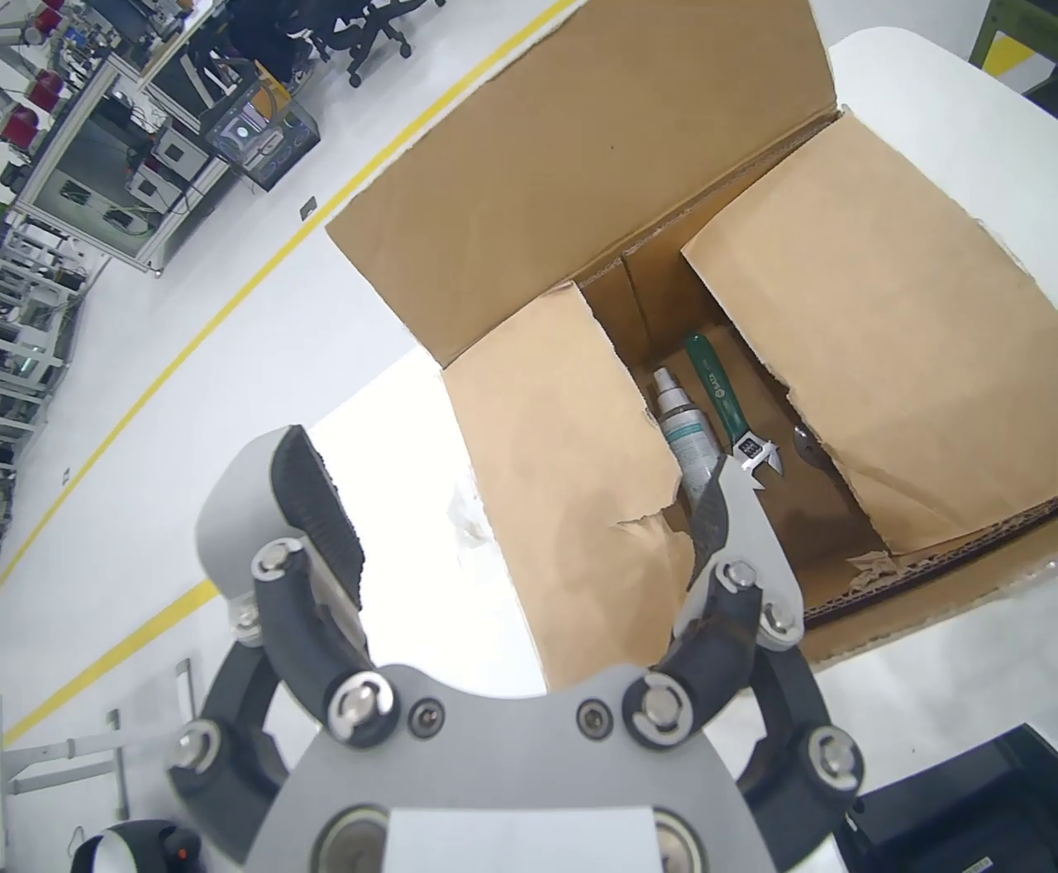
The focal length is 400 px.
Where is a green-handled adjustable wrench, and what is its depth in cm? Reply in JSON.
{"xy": [750, 450], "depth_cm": 30.7}
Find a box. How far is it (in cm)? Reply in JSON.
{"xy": [549, 235], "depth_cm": 23.8}
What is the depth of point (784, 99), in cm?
20.7
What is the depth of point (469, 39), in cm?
172.7
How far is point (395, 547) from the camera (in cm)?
48.2
